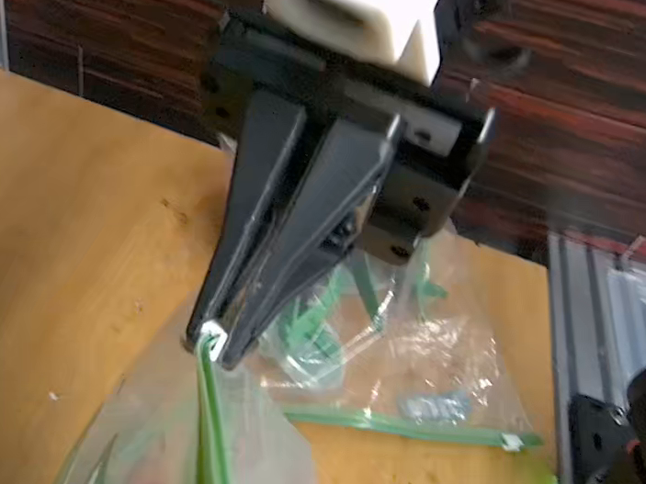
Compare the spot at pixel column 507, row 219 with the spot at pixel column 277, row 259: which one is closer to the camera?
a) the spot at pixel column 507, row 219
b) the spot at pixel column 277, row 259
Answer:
b
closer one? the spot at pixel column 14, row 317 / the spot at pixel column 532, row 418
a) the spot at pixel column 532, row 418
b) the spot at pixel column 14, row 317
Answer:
b
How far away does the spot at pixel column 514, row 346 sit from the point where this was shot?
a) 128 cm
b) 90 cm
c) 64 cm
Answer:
c
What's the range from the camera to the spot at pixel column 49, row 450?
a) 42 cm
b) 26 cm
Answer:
a
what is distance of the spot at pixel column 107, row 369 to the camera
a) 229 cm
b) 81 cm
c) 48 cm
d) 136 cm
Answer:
c
